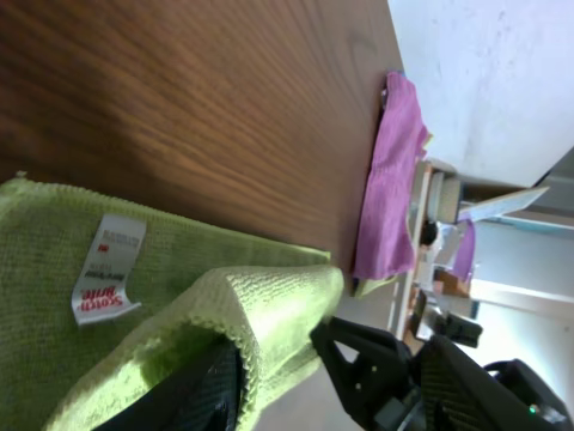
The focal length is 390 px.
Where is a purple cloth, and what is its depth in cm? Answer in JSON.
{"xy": [377, 246], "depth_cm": 52.4}
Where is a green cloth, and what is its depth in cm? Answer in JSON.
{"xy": [20, 353], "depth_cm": 11.6}
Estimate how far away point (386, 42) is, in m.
0.49
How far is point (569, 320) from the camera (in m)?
3.06
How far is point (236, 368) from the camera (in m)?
0.09
